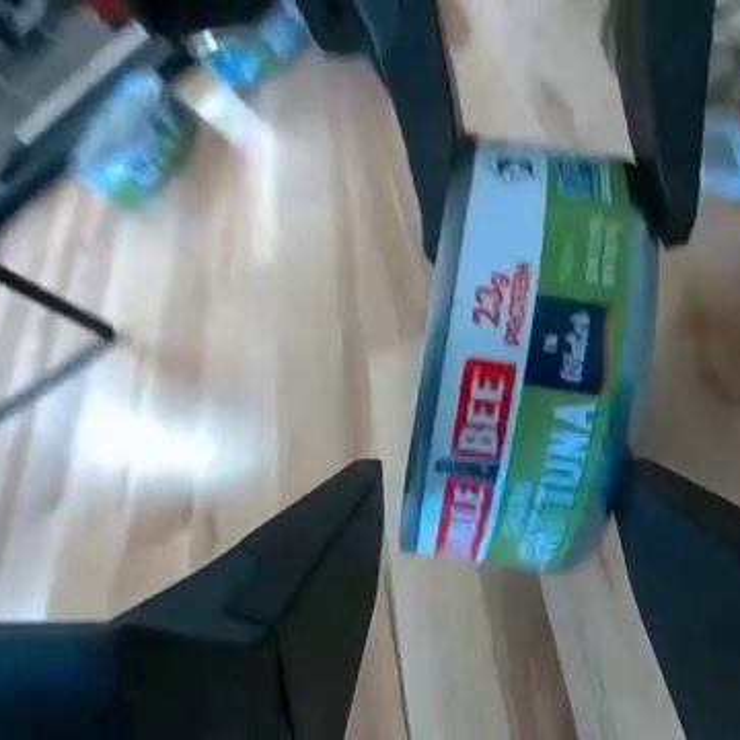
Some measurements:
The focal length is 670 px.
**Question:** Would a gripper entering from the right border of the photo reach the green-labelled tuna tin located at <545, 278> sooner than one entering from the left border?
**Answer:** Yes

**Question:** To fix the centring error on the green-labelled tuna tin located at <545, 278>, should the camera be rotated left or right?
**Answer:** Right

